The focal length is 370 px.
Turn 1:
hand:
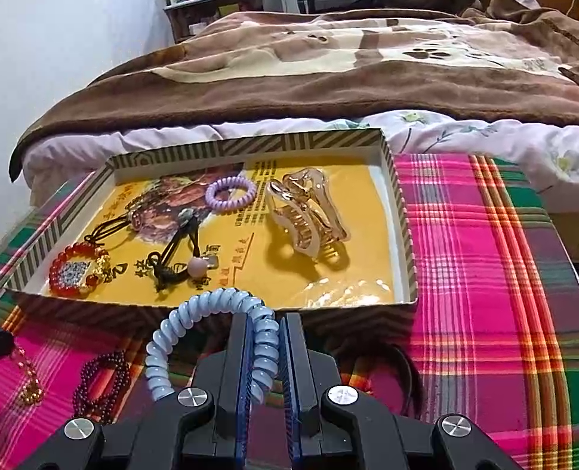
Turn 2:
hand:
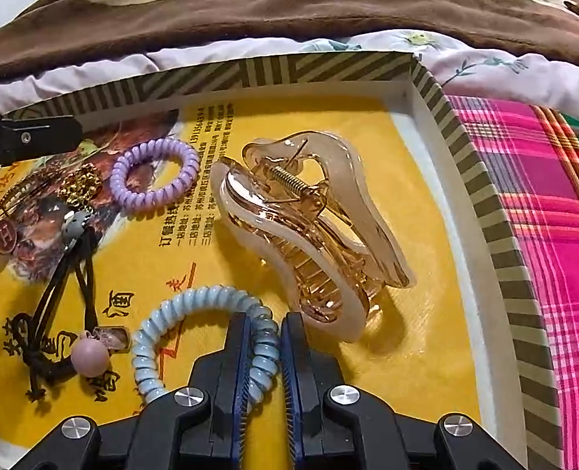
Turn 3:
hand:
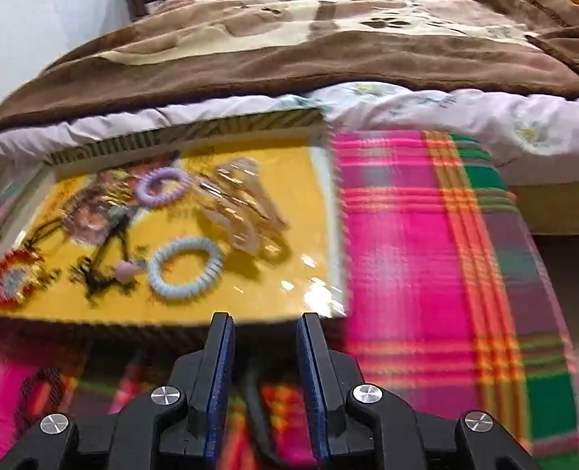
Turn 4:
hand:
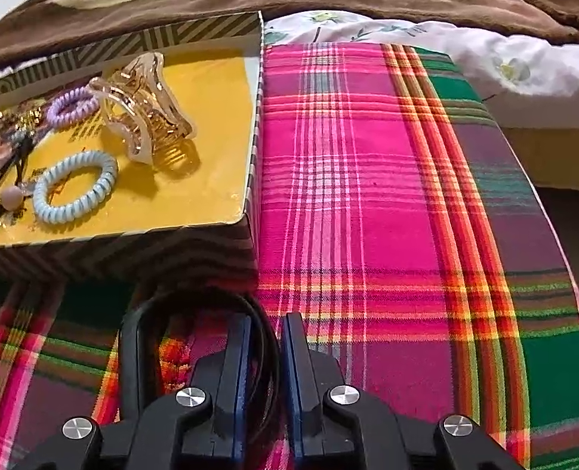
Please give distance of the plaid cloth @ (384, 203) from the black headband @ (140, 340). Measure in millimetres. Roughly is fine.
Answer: 120mm
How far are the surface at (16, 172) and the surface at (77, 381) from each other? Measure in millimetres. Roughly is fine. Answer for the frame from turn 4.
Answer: 168mm
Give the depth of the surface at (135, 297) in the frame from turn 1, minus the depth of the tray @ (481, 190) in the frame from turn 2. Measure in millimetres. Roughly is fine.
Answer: 135mm
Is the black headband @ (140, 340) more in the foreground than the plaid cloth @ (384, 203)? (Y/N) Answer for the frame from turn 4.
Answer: Y
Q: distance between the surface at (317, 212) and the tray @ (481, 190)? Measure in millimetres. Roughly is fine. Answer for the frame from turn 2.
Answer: 72mm
